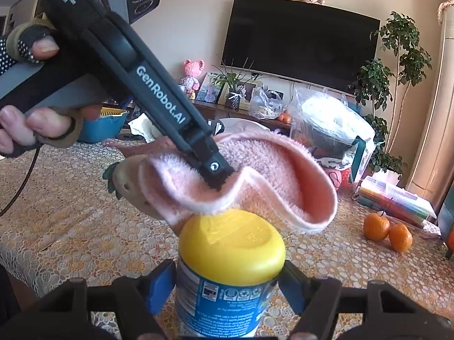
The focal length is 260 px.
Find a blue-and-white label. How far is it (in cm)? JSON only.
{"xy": [215, 310], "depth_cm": 11.3}
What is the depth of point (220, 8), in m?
1.790
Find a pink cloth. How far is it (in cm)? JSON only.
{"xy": [277, 181], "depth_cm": 16.6}
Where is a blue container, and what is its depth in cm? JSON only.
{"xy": [110, 121], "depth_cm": 59.4}
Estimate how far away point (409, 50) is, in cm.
119.0
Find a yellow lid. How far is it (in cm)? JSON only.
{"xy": [234, 247], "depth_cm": 10.8}
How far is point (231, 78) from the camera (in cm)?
195.1
